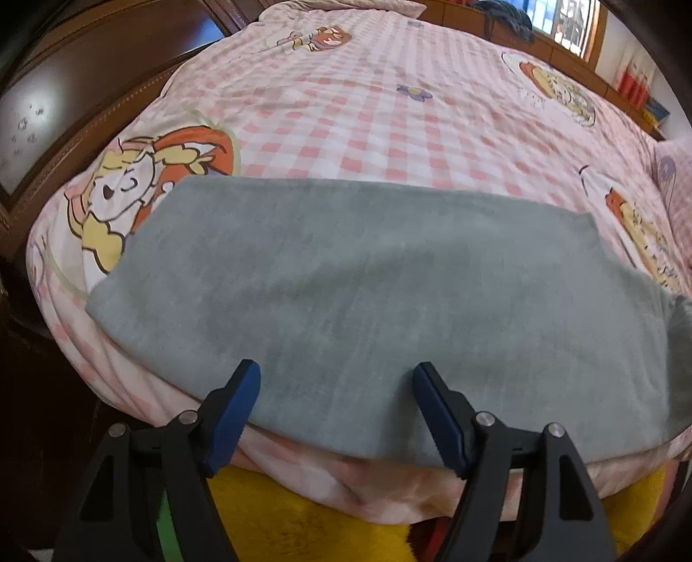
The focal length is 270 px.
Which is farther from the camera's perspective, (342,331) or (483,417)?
(342,331)

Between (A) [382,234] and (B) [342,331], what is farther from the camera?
(A) [382,234]

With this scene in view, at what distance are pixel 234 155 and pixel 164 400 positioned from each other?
0.202 m

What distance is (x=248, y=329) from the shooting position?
13.0 centimetres

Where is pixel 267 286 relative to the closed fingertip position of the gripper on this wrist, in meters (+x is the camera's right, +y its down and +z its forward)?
(-0.036, -0.040, 0.009)

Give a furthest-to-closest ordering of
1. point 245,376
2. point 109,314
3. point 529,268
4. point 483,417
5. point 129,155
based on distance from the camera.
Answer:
1. point 129,155
2. point 529,268
3. point 109,314
4. point 245,376
5. point 483,417

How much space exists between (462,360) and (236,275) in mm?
131

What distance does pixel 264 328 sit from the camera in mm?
131

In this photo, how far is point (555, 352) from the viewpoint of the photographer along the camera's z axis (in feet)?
0.394

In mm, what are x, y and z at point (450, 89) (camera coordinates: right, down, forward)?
(190, -339, 305)

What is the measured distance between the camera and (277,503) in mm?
109

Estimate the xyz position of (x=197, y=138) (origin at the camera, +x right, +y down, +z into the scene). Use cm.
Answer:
(-15.0, -17.1, 22.3)

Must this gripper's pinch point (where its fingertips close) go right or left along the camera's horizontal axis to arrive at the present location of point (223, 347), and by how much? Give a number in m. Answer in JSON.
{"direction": "left", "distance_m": 0.057}

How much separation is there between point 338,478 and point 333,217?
151 mm

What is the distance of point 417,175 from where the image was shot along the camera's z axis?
0.631 ft

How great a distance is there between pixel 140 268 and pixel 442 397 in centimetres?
18.1

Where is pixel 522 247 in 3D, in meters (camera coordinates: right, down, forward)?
(0.132, -0.034, 0.150)

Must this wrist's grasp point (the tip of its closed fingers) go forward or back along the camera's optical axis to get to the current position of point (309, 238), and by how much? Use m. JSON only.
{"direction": "forward", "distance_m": 0.022}

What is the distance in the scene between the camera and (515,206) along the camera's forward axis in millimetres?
166

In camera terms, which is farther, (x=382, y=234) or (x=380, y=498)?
(x=382, y=234)

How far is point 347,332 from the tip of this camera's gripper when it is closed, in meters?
0.018

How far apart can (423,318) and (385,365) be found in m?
0.033

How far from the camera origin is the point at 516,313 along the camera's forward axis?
132 millimetres

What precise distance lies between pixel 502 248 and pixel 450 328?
0.239ft

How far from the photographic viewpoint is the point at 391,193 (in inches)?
6.71

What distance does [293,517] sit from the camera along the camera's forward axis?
104mm

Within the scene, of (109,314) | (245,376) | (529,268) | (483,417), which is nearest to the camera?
(483,417)
